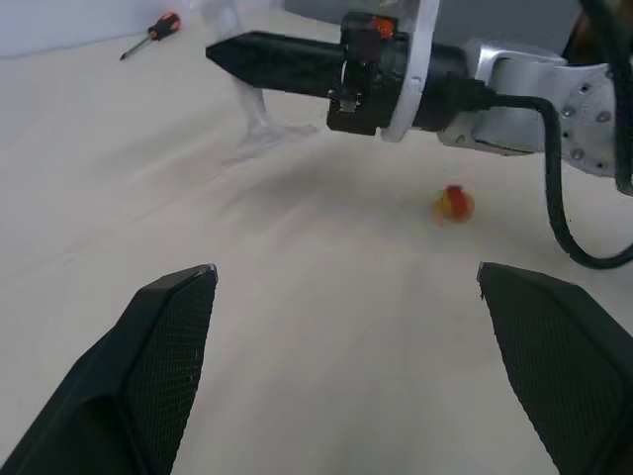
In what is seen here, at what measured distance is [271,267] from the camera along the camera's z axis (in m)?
0.258

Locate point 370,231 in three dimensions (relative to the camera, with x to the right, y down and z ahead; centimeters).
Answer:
(4.1, -0.6, 29.2)

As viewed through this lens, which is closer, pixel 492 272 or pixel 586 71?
pixel 492 272

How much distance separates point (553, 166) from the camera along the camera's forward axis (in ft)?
0.657

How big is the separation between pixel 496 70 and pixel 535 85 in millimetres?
22

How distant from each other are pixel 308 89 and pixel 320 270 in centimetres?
11.3

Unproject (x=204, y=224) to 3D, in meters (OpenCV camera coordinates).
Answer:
(-0.081, -0.011, 0.286)

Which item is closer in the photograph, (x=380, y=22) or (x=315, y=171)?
(x=380, y=22)

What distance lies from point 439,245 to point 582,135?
0.111 metres

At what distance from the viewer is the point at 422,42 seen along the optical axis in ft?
0.634

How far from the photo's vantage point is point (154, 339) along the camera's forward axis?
6.7cm

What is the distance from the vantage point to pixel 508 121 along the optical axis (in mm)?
219

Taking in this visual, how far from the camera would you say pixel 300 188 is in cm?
32.6

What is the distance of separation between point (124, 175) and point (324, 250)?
7.24 inches

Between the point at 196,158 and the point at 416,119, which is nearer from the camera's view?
the point at 416,119

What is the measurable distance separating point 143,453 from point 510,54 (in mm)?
239

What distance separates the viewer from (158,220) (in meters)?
0.286

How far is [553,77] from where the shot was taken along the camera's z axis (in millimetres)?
205

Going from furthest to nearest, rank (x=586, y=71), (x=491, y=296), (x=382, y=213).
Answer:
(x=382, y=213), (x=586, y=71), (x=491, y=296)

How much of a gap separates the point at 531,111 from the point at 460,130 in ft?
0.125

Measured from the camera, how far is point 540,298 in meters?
0.077

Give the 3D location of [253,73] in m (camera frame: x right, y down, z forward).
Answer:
(-0.034, -0.091, 0.214)

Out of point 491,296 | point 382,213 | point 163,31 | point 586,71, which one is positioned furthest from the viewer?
point 163,31
